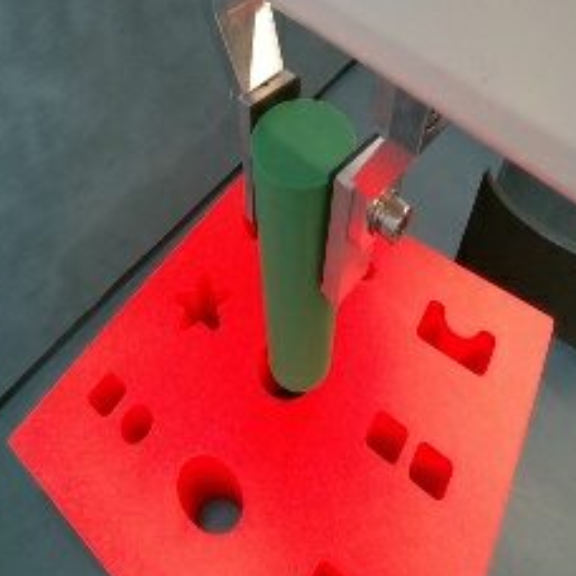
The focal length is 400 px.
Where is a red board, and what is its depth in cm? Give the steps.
Position in the image: (380, 488)
Edges: (71, 366), (503, 508)
Size in the image = sqrt((503 - 71)^2 + (508 - 366)^2) = 455 px
Real size ≈ 24.2 cm
Depth = focal length * real size / size in the image = 400 * 24.2 / 455 = 21.3 cm
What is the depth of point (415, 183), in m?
0.379
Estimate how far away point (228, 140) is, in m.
0.384
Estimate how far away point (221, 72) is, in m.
0.379
